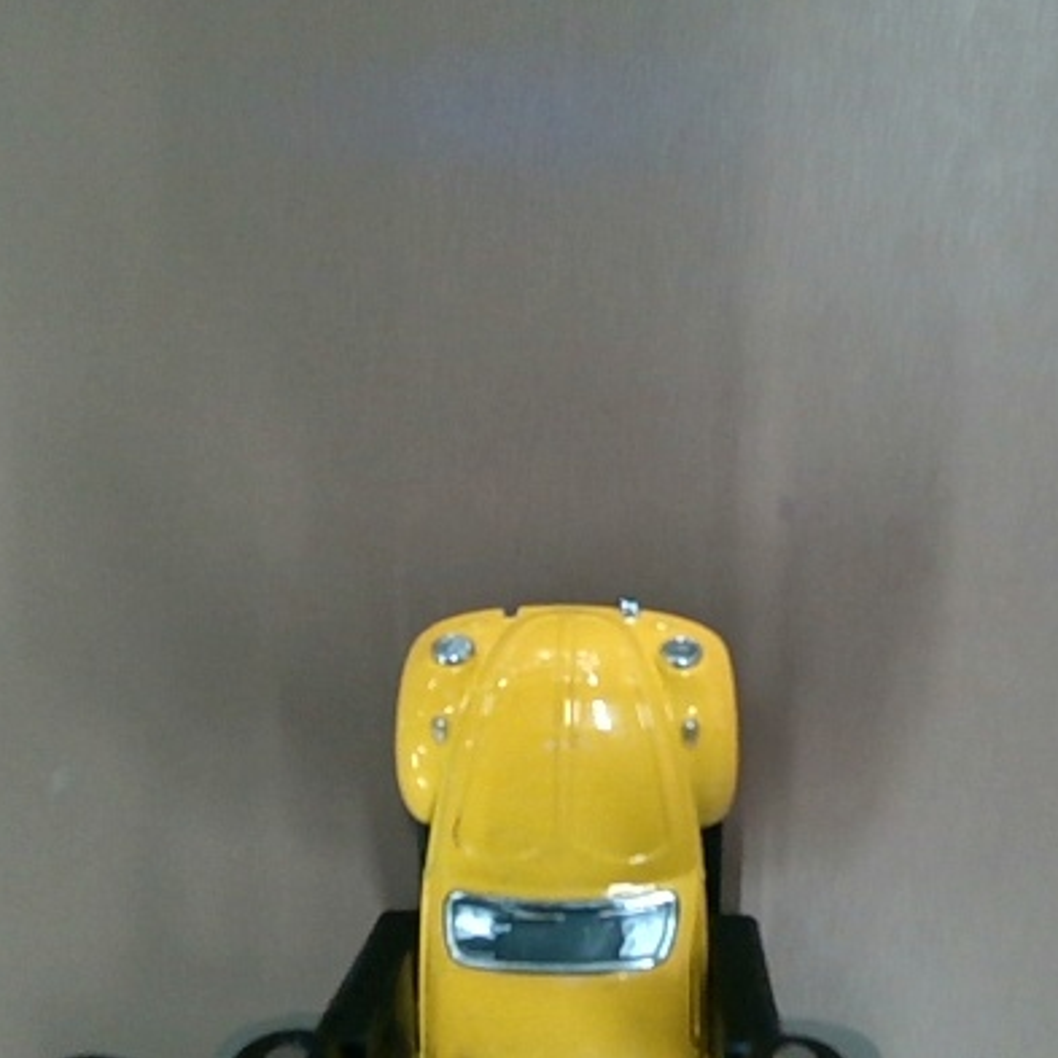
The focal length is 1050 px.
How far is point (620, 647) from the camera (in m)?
0.141
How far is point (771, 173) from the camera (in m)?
0.142
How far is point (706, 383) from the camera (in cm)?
14.6
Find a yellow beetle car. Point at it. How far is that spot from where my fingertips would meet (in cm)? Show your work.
Where the fingertips would meet: at (573, 973), depth ≈ 16.4 cm
Yellow beetle car: at (566, 736), depth ≈ 13.7 cm
Ahead = object depth - fingertip depth = 13.7 - 16.4 = -2.7 cm
Right of the fingertips ≈ 0.1 cm
Down from the fingertips ≈ -4.1 cm
Straight-line distance = sqrt(ahead^2 + right^2 + down^2) = sqrt((-2.7)^2 + 0.1^2 + (-4.1)^2) = 4.9 cm
